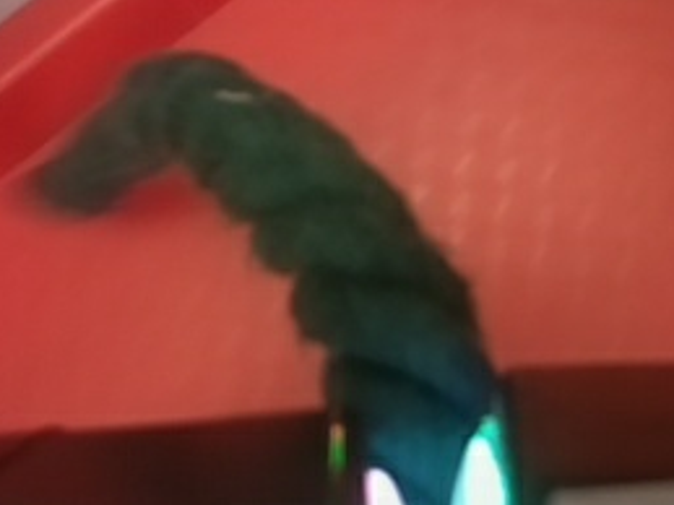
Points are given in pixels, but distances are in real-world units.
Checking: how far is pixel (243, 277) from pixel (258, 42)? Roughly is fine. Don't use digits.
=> Five centimetres.
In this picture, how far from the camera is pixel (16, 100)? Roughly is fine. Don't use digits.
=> Seventeen centimetres.
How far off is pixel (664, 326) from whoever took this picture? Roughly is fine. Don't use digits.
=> Seventeen centimetres.
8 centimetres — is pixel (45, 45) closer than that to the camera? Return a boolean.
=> False
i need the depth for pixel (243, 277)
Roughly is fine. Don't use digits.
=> Eighteen centimetres.
